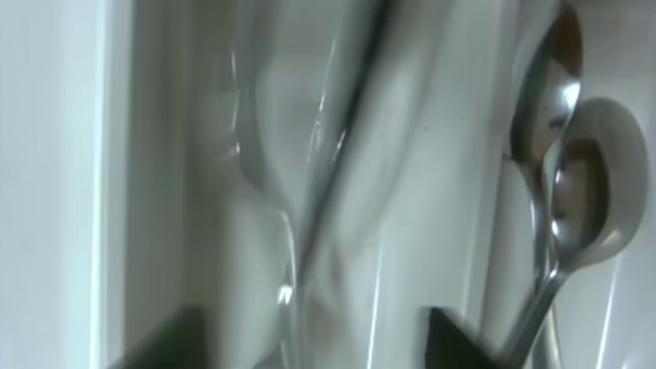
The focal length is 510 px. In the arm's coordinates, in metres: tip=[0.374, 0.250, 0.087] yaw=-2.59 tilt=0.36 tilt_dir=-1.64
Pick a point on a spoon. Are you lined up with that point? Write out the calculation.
Spoon: at (601, 175)
Where the gripper would land: (254, 205)
Error right in the picture ≈ 0.137 m
Error up in the picture ≈ 0.009 m
Picture right, in the arm's axes = (cos(yaw), sin(yaw)) = (cos(-2.59), sin(-2.59)) = (-0.852, -0.524)
Picture up, in the arm's axes = (-sin(yaw), cos(yaw)) = (0.524, -0.852)
Move = error right × picture right + error up × picture up = 0.137 × (-0.852, -0.524) + 0.009 × (0.524, -0.852) = (-0.112, -0.079) m
Goal = tip + move = (0.374, 0.250) + (-0.112, -0.079) = (0.262, 0.171) m
Distance to move = √((-0.112)² + (-0.079)²) = 0.137 m
Lined up (within 0.02 m)? 0.137 ≥ 0.02, so no
